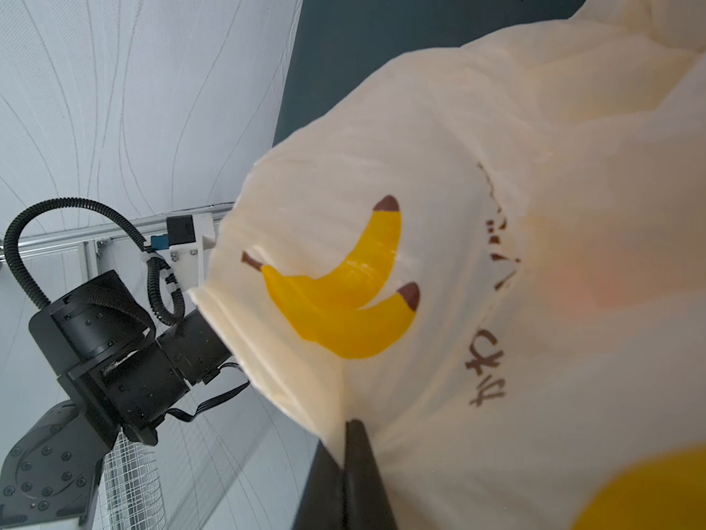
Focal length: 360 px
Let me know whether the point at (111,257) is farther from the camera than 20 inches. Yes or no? yes
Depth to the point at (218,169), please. 776 millimetres
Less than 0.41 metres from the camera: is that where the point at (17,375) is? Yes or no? no
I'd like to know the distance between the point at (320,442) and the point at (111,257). 896 millimetres
